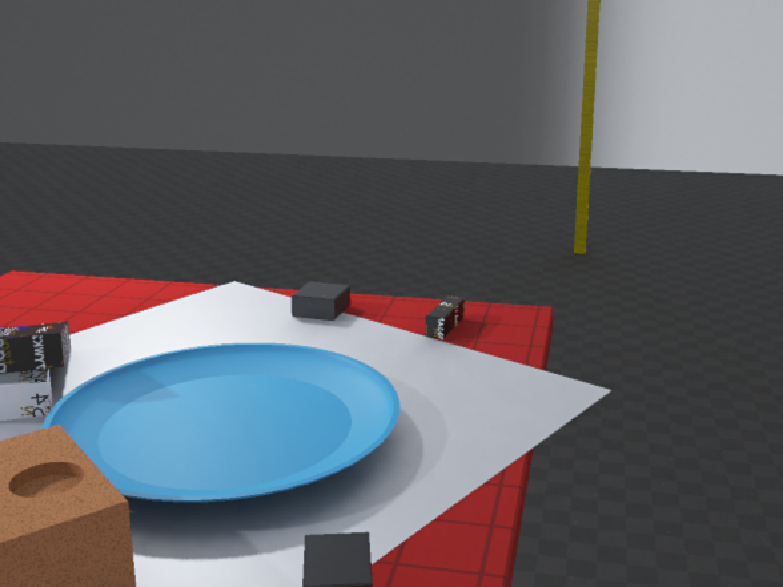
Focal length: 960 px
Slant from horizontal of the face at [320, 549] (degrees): 0
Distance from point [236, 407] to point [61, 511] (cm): 23.4
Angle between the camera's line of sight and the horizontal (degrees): 19
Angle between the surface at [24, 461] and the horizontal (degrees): 1
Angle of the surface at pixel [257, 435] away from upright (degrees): 90
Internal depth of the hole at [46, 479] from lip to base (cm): 0.8
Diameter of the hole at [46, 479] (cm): 3.8
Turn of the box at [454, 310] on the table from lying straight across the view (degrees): 68
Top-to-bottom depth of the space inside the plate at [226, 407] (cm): 1.4
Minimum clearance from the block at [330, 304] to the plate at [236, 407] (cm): 10.4
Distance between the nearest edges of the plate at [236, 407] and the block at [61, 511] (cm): 0.5
